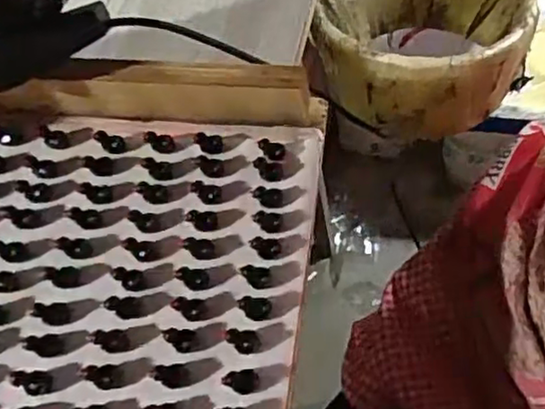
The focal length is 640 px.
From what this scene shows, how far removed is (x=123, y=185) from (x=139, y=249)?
1.79 inches

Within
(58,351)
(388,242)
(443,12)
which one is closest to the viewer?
(58,351)

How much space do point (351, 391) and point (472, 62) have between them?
0.298 metres

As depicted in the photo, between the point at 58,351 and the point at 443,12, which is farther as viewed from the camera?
the point at 443,12

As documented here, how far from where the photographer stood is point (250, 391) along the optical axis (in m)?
0.342

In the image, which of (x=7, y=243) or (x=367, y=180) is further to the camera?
(x=367, y=180)

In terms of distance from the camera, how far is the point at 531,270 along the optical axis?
40.4 centimetres

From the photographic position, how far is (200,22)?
0.477 m

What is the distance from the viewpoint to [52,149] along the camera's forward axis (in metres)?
0.421

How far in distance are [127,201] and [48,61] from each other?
9.2cm

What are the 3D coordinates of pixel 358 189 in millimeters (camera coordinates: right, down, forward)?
(154, -27, 1147)

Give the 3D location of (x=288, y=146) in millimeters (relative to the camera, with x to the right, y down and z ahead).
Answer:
(11, -36, 402)

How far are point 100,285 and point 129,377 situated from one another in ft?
0.177

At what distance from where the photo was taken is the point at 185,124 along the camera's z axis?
1.379 ft

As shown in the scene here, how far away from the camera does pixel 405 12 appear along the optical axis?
1.890ft

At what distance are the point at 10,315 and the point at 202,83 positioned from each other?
0.508 feet

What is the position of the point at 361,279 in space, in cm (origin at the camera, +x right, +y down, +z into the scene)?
(15.2, 12.2, 109.9)

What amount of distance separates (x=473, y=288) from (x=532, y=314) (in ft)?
0.253

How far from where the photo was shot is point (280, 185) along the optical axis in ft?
1.281

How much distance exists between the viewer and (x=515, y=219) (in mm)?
437

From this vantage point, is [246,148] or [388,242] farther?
[388,242]

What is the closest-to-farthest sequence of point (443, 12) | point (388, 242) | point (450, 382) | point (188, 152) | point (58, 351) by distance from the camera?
point (58, 351) < point (188, 152) < point (450, 382) < point (443, 12) < point (388, 242)

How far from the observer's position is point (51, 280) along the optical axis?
38.1 cm
